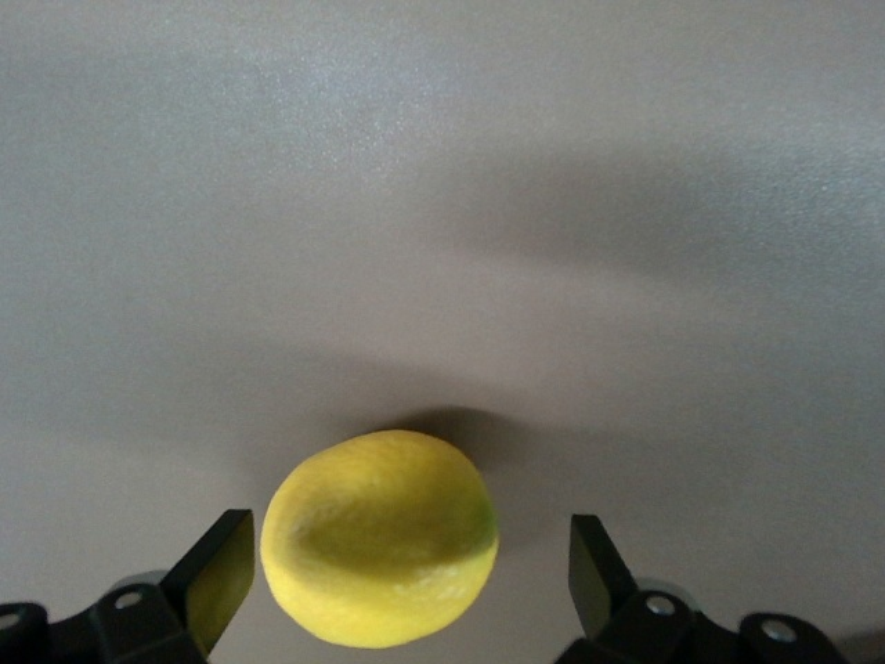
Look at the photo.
Measured side to side, is the small oval yellow lemon larger than 4 centimetres?

Yes.

What is the distance between the camera and the small oval yellow lemon in centimetres? Tell me briefly.

14.5 centimetres, roughly.

